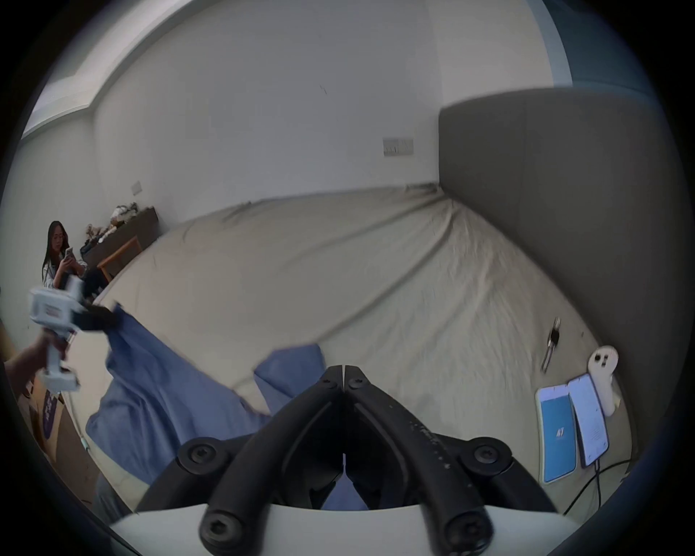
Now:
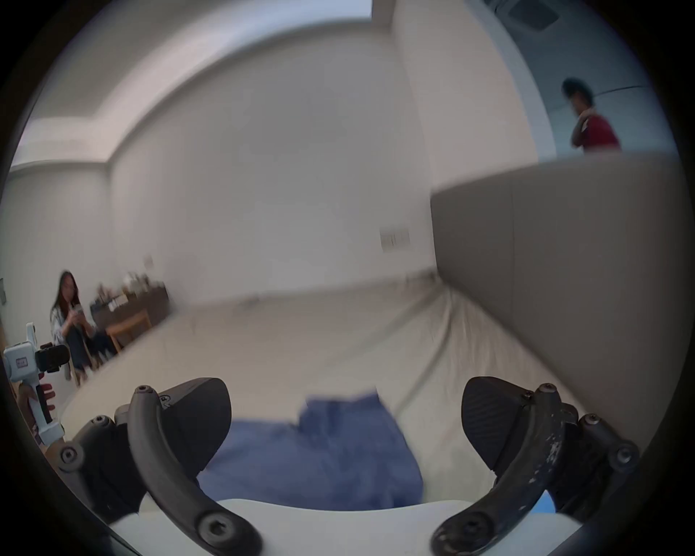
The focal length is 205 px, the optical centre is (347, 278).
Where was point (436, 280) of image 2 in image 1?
[438, 190]
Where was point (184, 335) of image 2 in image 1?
[174, 248]
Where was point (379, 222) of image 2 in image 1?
[382, 128]
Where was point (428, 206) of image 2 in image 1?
[436, 121]
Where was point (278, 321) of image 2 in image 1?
[271, 221]
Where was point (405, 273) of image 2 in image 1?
[405, 183]
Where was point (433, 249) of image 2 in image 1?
[437, 163]
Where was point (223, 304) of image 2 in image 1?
[214, 216]
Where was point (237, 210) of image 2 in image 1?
[230, 118]
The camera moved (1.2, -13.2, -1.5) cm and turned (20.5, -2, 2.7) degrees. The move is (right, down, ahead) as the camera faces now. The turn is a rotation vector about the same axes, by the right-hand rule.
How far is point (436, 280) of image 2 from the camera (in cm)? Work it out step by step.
In image 1: (438, 190)
Lens distortion: too large to triangulate
Depth ~ 114.3 cm
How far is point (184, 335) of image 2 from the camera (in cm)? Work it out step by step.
In image 1: (174, 248)
Lens distortion: too large to triangulate
Depth ~ 92.4 cm
